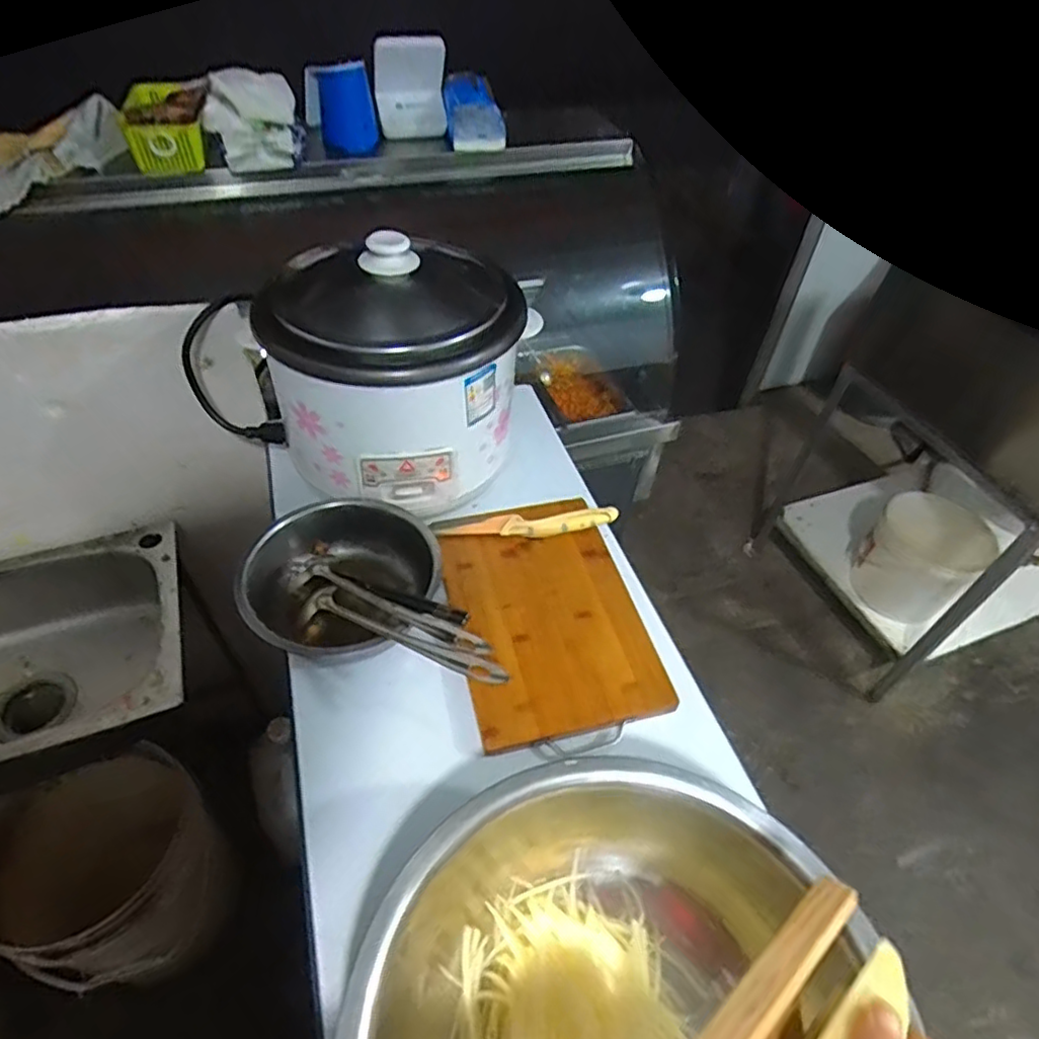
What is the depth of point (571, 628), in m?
0.721
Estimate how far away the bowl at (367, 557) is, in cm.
71.2
